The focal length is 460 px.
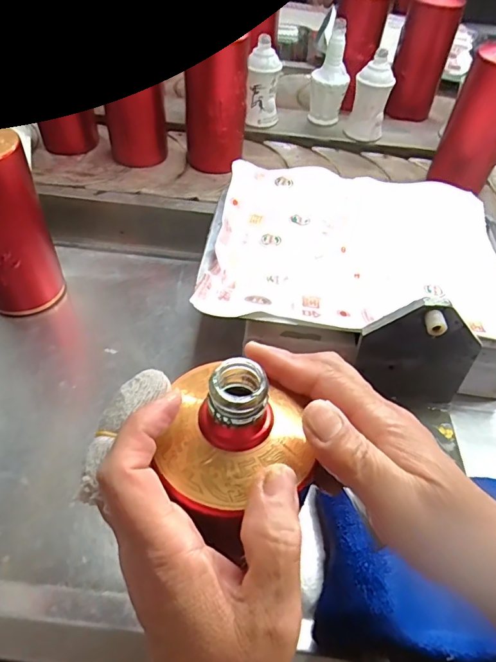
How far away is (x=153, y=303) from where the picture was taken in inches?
20.96

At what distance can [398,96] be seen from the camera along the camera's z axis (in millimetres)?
842

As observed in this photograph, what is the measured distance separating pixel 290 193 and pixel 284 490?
0.466m

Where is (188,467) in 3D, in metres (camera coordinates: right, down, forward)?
(-0.026, 0.059, 0.201)

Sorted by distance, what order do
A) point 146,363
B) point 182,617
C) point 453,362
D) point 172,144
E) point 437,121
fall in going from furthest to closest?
point 437,121, point 172,144, point 146,363, point 453,362, point 182,617

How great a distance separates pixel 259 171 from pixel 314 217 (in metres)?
0.108

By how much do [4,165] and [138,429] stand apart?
1.111 ft

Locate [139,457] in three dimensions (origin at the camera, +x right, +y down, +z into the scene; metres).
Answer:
(-0.043, 0.050, 0.184)

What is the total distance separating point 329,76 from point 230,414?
2.287ft

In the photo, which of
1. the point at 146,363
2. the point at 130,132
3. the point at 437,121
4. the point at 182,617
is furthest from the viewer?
the point at 437,121

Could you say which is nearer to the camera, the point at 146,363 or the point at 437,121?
the point at 146,363

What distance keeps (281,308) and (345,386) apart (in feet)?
0.752

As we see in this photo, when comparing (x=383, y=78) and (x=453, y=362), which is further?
(x=383, y=78)

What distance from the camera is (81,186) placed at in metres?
0.620

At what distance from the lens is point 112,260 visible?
22.93 inches

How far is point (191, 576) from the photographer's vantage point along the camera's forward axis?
172 mm

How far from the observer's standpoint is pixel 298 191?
593 mm

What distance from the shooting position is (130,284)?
21.78 inches

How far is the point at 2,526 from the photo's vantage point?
13.90 inches

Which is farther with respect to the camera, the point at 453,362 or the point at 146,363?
the point at 146,363

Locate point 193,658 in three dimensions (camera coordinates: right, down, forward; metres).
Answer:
(-0.020, 0.119, 0.167)

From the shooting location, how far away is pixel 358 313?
44.9 centimetres

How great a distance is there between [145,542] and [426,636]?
0.211 metres
